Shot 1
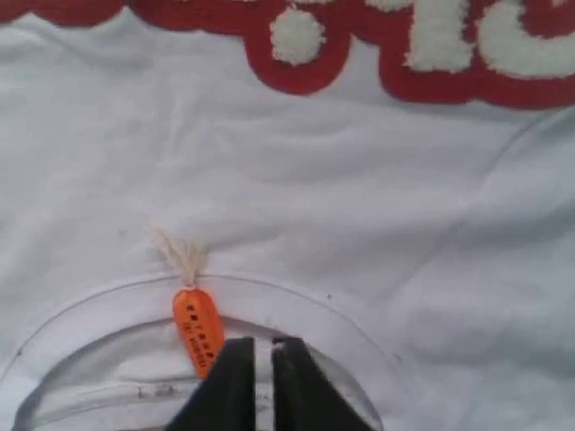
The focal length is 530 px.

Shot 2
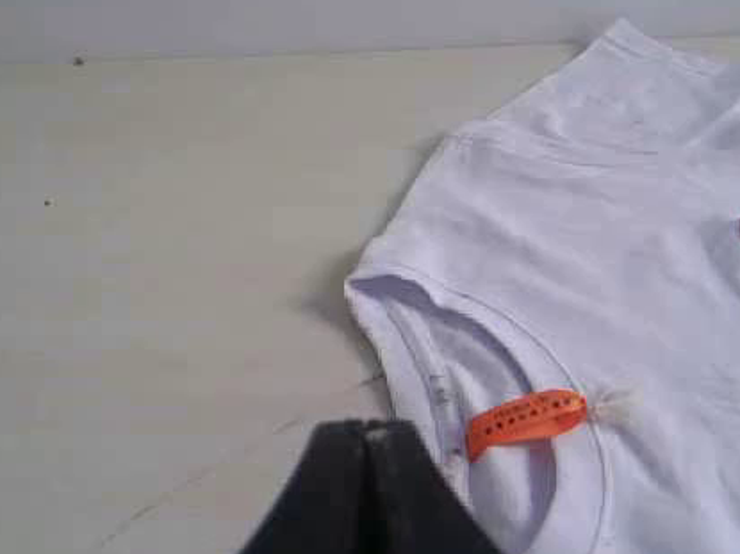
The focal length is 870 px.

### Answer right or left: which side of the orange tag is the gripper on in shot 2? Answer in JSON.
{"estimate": "left"}

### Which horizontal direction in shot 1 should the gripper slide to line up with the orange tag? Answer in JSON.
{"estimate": "left"}

